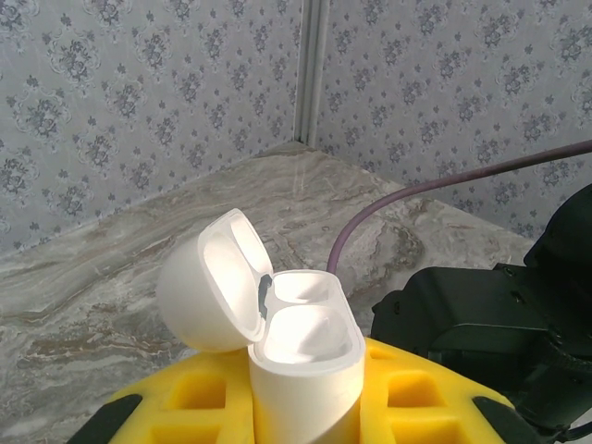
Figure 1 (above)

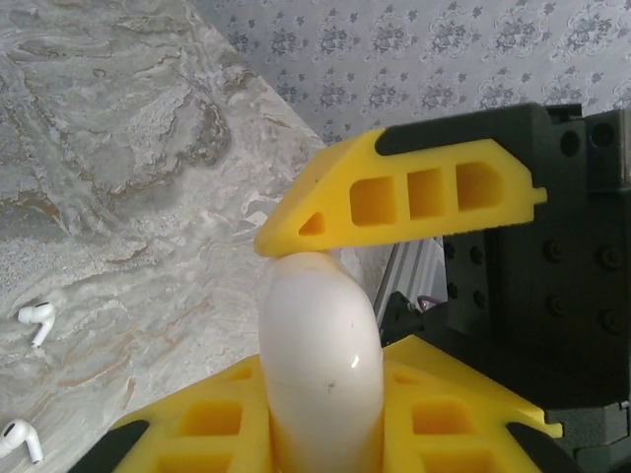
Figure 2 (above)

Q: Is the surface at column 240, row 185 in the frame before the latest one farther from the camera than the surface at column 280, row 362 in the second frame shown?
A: Yep.
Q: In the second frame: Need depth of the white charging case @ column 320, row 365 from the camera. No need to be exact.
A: Approx. 59 millimetres.
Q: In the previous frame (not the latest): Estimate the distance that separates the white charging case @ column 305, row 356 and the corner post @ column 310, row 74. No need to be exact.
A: Approx. 850 millimetres.
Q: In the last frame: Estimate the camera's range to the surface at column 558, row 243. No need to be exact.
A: Approx. 105 millimetres.
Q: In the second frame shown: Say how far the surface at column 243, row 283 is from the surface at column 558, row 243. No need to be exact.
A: Approx. 353 millimetres.
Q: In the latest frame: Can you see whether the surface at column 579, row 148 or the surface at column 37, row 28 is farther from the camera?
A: The surface at column 37, row 28.
